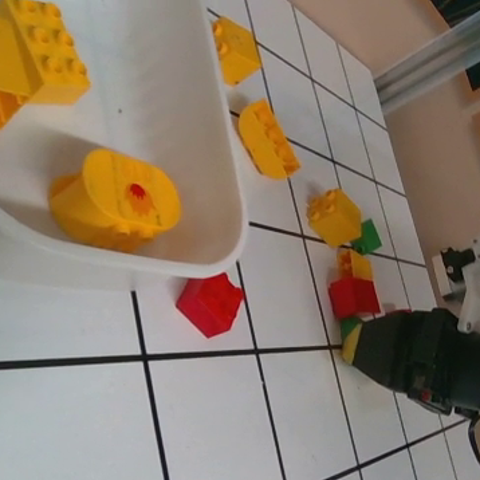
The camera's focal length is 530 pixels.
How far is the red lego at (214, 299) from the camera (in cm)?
33.4
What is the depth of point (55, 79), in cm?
26.9
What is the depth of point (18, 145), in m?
0.265
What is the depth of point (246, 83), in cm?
46.5
